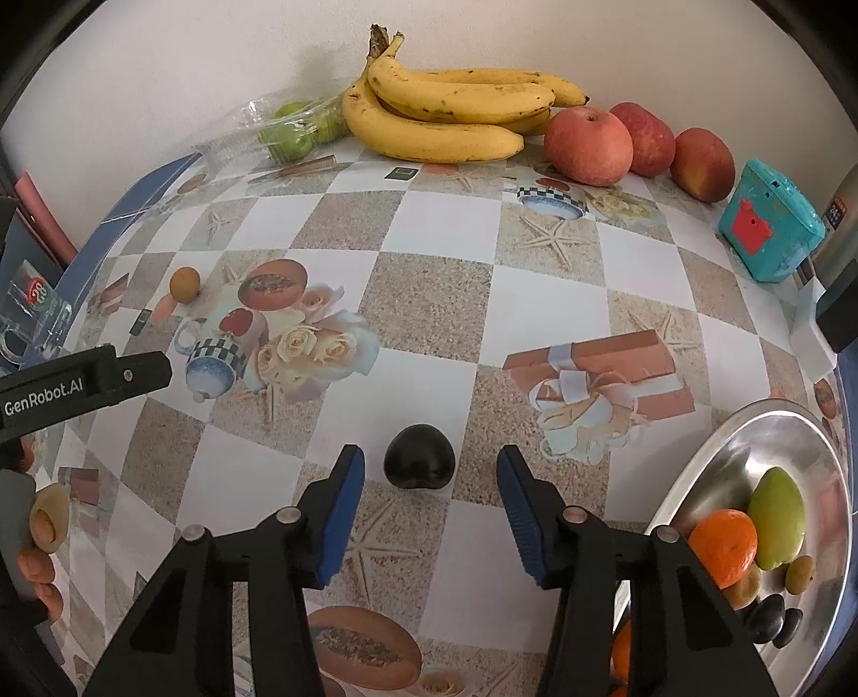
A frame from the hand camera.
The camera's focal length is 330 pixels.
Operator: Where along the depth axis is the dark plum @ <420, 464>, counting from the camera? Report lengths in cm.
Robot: About 11.3 centimetres
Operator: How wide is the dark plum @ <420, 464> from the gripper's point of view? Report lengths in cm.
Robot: About 2.6 centimetres
